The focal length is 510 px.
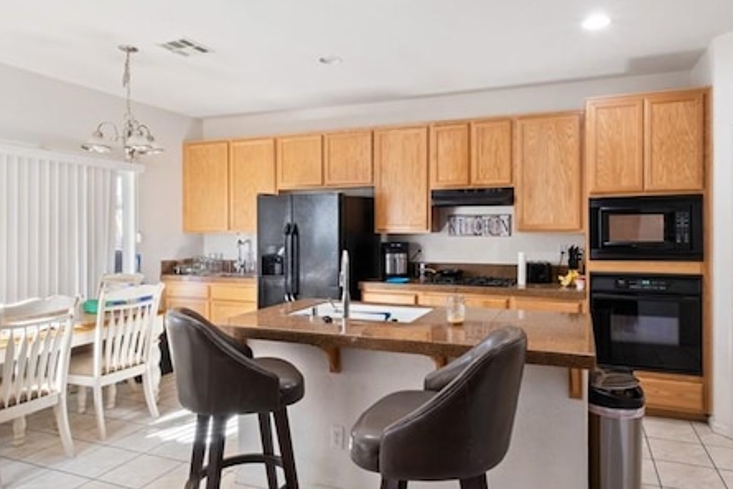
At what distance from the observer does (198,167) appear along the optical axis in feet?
18.7

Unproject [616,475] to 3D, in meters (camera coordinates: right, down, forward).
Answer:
(1.11, 1.02, 2.23)

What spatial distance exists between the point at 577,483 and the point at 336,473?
115 cm

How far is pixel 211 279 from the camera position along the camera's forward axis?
17.5 ft

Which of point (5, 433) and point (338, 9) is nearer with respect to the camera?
point (338, 9)

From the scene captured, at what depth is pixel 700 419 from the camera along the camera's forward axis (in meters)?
3.49

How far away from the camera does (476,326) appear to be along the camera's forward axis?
91.3 inches

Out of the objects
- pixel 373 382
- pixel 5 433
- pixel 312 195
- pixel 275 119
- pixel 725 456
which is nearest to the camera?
pixel 373 382

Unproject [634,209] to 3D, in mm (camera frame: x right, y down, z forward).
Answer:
(1961, -254, 3580)

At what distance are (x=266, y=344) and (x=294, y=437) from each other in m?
0.49

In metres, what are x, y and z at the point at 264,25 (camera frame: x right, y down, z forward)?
(-0.64, -1.38, 3.20)

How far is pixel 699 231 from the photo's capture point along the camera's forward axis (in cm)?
339

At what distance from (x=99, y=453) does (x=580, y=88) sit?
14.8ft

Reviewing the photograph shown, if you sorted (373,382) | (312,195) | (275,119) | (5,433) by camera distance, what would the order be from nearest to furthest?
(373,382)
(5,433)
(312,195)
(275,119)

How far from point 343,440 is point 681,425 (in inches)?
97.5

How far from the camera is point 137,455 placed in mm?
3260

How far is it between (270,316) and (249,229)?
2.99 metres

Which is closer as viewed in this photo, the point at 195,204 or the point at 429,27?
the point at 429,27

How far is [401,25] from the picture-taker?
315cm

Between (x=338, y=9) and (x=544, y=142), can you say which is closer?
(x=338, y=9)

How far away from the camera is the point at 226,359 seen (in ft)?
6.48

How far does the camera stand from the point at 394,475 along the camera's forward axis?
1.55m

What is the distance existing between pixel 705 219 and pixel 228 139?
4568 millimetres
